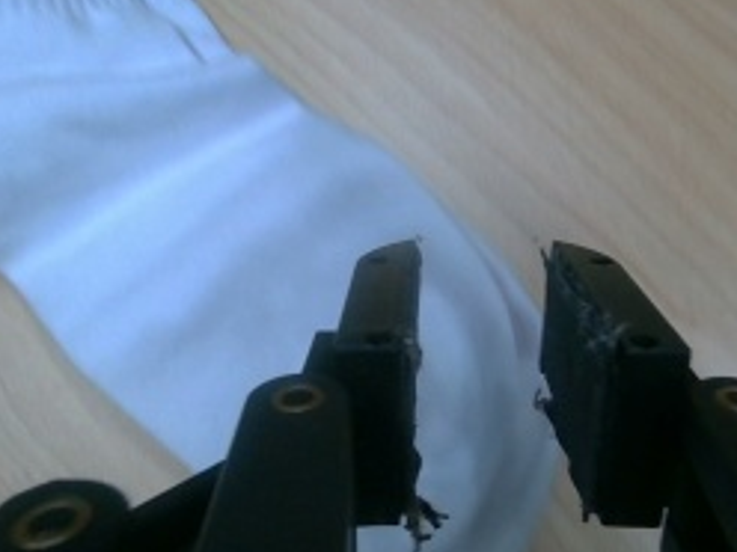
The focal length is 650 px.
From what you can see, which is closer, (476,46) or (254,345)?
(254,345)

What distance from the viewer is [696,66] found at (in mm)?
184

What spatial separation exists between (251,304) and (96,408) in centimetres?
4.3

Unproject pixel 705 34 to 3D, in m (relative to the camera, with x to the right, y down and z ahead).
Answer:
(0.102, -0.074, 0.187)

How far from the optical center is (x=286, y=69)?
18.3cm

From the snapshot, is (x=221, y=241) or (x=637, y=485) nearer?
(x=637, y=485)

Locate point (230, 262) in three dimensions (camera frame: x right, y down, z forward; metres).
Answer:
(-0.034, -0.003, 0.166)

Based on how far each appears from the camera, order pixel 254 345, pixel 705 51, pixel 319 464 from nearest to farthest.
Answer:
pixel 319 464
pixel 254 345
pixel 705 51

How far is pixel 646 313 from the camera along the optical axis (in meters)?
0.079

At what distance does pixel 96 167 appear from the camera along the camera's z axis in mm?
171

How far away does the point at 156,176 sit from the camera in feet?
0.561

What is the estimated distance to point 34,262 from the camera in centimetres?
16.6

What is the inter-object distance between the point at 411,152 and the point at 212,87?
57 mm

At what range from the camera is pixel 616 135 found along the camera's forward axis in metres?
0.178

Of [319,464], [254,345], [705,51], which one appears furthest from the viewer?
[705,51]

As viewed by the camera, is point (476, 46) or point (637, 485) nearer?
point (637, 485)

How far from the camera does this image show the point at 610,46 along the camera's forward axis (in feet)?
0.609

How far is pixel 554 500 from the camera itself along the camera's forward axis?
5.97 inches

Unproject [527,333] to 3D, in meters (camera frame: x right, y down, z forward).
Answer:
(0.041, 0.015, 0.162)

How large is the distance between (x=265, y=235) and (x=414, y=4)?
0.273 feet

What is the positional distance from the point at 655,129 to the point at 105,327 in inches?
6.16

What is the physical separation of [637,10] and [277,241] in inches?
5.08

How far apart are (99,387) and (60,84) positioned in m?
0.081
